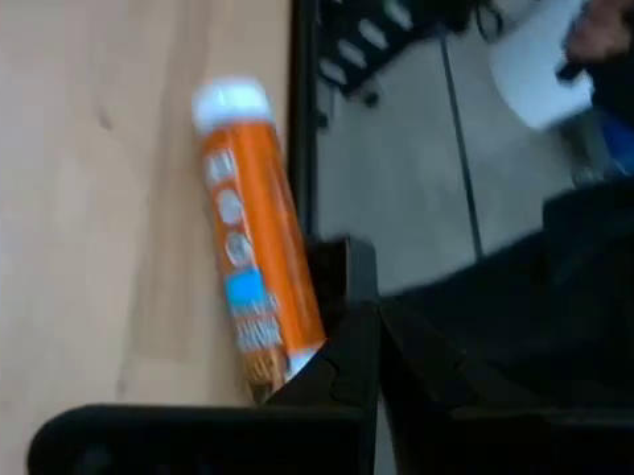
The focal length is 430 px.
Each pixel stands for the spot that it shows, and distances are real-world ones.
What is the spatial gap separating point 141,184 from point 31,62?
0.09m

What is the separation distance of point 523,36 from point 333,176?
5.313 feet

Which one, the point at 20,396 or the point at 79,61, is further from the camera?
the point at 79,61

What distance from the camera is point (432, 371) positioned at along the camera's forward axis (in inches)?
2.57

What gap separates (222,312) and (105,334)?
0.233 ft

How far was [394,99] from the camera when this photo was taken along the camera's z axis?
6.191ft

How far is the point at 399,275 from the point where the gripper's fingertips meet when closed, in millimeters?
1451

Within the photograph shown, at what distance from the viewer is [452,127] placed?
7.017 feet

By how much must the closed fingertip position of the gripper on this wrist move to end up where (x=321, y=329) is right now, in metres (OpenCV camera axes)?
(-0.009, 0.031, 0.130)

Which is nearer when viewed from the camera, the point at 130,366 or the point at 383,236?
the point at 130,366

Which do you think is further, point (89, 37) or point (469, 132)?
point (469, 132)

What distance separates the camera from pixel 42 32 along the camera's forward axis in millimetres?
253

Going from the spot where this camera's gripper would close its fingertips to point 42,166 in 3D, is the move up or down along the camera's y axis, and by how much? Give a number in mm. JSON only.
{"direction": "up", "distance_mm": 59}

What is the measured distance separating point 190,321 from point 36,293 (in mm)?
82

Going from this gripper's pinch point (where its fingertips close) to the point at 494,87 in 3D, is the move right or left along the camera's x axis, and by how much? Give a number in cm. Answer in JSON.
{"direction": "right", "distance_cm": 106.6}

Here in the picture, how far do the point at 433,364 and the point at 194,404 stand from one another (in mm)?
213

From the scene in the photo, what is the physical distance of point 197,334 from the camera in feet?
0.85

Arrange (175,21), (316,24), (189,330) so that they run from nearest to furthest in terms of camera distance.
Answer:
(189,330), (175,21), (316,24)

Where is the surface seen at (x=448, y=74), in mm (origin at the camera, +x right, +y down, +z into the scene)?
(699, -867, 2268)

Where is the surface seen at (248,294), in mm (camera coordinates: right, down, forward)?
(-37, 31, 232)

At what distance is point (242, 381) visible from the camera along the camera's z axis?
26.9cm

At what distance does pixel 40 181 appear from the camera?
0.23 meters

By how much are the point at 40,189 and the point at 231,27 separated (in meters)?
0.21

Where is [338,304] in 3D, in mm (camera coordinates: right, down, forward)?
(13, 39, 252)

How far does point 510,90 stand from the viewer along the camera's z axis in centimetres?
245.0

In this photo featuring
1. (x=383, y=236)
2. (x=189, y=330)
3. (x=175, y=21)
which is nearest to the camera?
(x=189, y=330)

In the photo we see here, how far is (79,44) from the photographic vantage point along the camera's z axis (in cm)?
26.5
